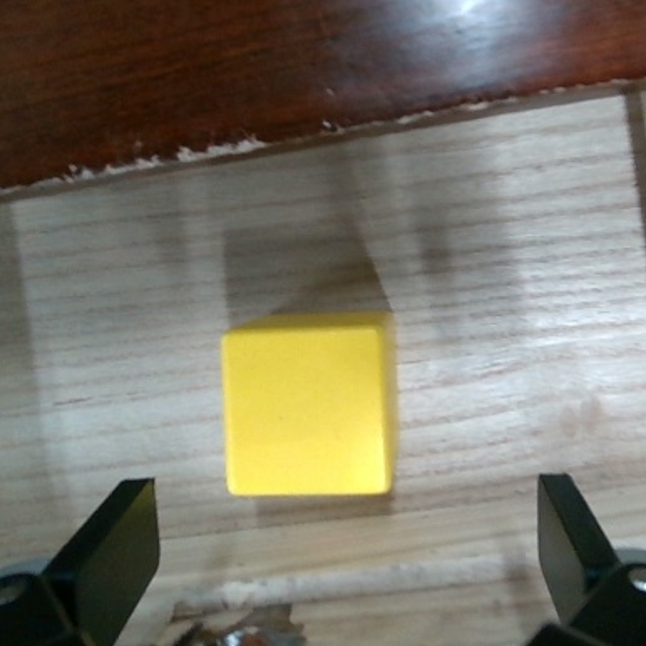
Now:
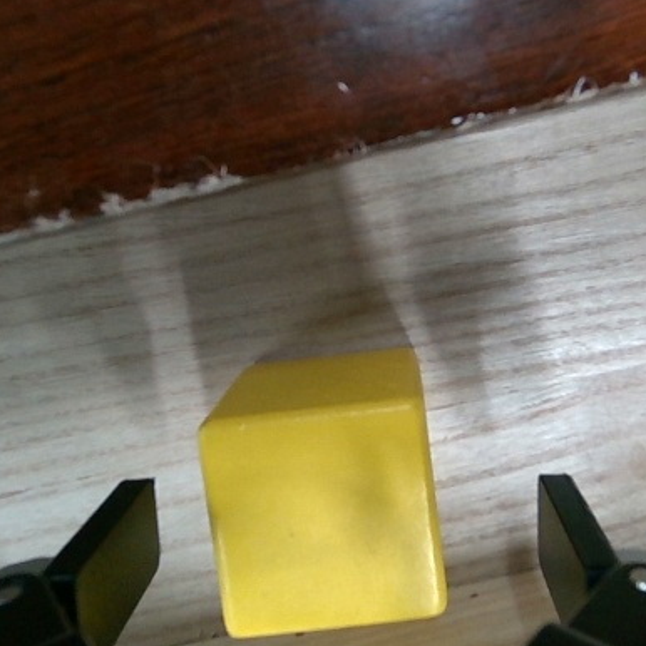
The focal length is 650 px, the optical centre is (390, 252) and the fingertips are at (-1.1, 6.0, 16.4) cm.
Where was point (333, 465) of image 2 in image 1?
[316, 369]
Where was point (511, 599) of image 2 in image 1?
[454, 521]
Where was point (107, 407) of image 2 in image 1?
[156, 339]
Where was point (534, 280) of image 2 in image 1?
[490, 266]
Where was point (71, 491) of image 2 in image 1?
[121, 402]
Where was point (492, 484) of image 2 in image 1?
[447, 429]
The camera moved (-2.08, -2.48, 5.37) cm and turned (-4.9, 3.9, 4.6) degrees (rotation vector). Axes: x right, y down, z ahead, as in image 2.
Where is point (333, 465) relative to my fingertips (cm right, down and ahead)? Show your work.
In image 1: (316, 369)
Lens distortion: small
With the camera's turn undone = (316, 369) rotated by (4.9, -3.9, -4.6) degrees = (279, 321)
Shift in y = 321 - 465 = -144 px
Pixels from centre = 321 - 252 = 69 px
Depth = (focal length * move down - pixels from centre * move ahead) / shift = (650 * (-2.48) - 69 * 5.37) / (-144) = (-1612 - 370.53) / (-144) = -1982.53 / (-144) = 13.8 cm
Right of the camera = (x - centre x) * depth / focal length = (333 - 390) * 13.8 / 650 = -1.2 cm
Down from the camera = (y - centre y) * depth / focal length = (465 - 252) * 13.8 / 650 = 4.5 cm
From the fingertips = (right, down, depth) - fingertips = (-1.2, 4.5, 13.8) - (-1.1, 6.0, 16.4) = (-0.1, -1.5, -2.6) cm
Would the fingertips close on that exact spot? maybe
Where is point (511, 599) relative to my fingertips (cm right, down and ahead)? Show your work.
In image 1: (454, 521)
Lens distortion: small
With the camera's turn undone = (454, 521) rotated by (4.9, -3.9, -4.6) degrees = (427, 453)
Shift in y = 453 - 599 = -146 px
Pixels from centre = 453 - 252 = 201 px
Depth = (focal length * move down - pixels from centre * move ahead) / shift = (650 * (-2.48) - 201 * 5.37) / (-146) = (-1612 - 1079.37) / (-146) = -2691.37 / (-146) = 18.4 cm
Right of the camera ~ 3.4 cm
Down from the camera ~ 10.0 cm
From the fingertips = (right, down, depth) - fingertips = (3.4, 10.0, 18.4) - (-1.1, 6.0, 16.4) = (4.5, 4.0, 2.0) cm
Would the fingertips close on that exact spot? no
